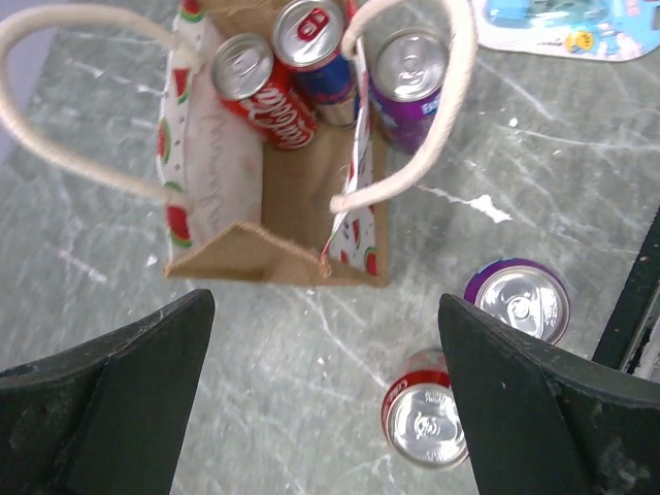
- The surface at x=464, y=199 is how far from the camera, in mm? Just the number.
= 372
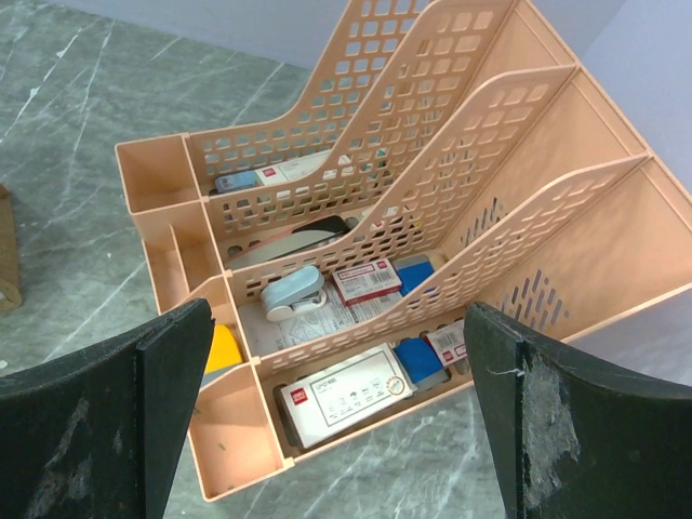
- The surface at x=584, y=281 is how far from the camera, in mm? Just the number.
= 336
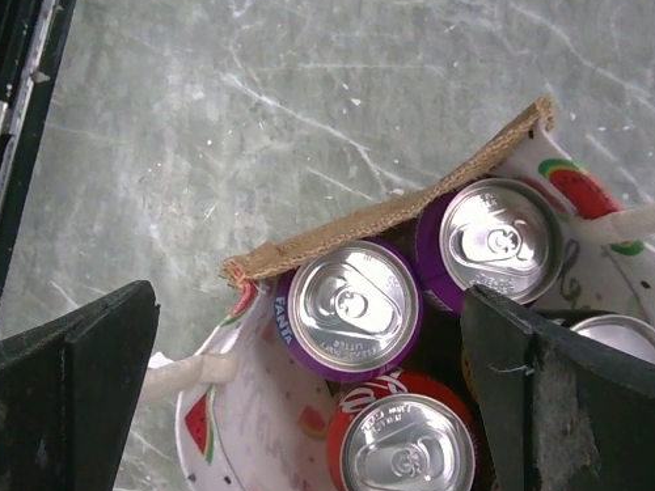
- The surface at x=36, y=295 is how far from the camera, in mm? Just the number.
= 340
